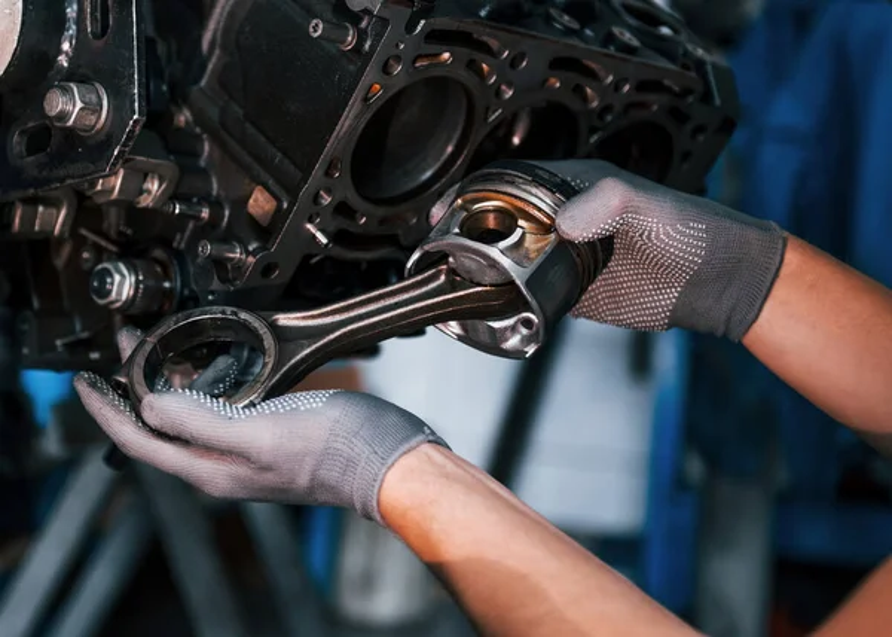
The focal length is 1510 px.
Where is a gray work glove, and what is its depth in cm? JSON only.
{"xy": [262, 438], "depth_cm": 76.1}
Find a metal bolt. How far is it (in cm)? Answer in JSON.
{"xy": [76, 106], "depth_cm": 79.9}
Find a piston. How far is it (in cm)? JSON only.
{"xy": [512, 253], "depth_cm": 79.9}
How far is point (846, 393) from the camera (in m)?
0.895
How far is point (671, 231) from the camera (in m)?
0.867
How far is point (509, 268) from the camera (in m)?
0.790
